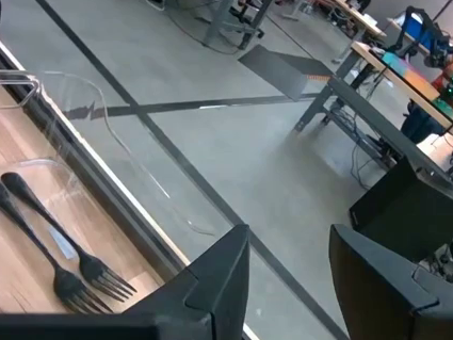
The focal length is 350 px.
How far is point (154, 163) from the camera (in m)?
1.74
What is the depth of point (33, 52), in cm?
179.9
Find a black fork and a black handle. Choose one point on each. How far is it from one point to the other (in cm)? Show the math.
Black fork: pixel (99, 275), depth: about 32.0 cm
Black handle: pixel (14, 181), depth: about 33.9 cm
Offset in the image plane: about 12.8 cm
Depth offset = 33.9 - 32.0 = 1.9 cm
Distance = sqrt(offset in the image plane^2 + depth offset^2) = sqrt(12.8^2 + 1.9^2) = 12.9 cm
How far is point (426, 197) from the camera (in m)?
2.08
